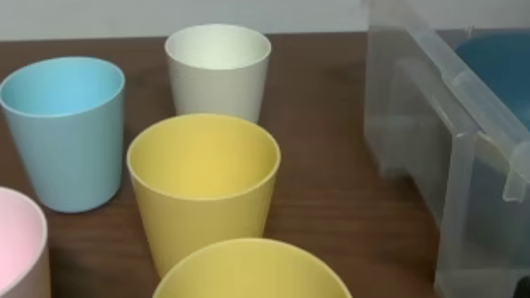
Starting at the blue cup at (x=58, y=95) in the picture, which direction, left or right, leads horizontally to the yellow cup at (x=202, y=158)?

right

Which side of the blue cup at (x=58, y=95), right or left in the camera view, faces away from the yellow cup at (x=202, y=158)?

left

